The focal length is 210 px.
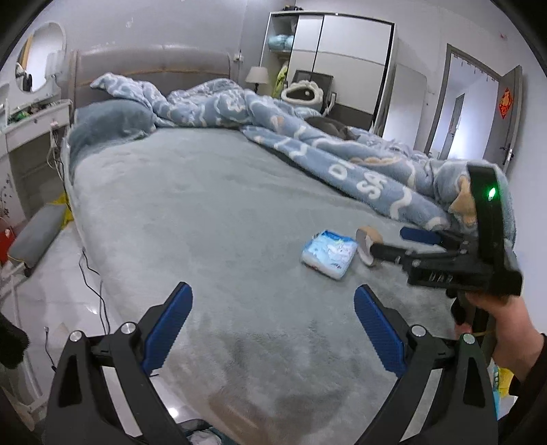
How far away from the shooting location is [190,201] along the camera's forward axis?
326mm

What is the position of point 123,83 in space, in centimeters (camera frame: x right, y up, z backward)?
(-78.3, 75.4, -69.8)

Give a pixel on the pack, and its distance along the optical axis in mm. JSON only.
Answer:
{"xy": [329, 253], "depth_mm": 250}

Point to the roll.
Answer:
(367,243)

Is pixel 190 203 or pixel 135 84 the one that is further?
pixel 135 84

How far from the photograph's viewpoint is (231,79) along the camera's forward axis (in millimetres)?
1664

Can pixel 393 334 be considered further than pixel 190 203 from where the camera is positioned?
No

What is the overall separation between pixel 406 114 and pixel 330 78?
96.3 cm

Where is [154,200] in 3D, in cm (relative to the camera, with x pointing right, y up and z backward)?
(-20.0, 4.5, -31.7)

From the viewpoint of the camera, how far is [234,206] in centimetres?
33.3

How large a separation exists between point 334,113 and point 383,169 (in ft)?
6.09

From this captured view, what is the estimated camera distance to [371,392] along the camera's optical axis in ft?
0.41

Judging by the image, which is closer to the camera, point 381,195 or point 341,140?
point 381,195

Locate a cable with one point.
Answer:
[88, 284]

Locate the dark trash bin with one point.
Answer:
[202,435]

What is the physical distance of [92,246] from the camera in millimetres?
275

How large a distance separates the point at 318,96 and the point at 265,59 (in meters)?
1.06

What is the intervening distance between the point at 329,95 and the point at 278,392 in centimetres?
226.4

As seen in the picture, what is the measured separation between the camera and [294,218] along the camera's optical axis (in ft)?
1.08

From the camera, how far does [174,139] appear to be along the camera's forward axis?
631mm

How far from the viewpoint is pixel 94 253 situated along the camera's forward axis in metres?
0.27
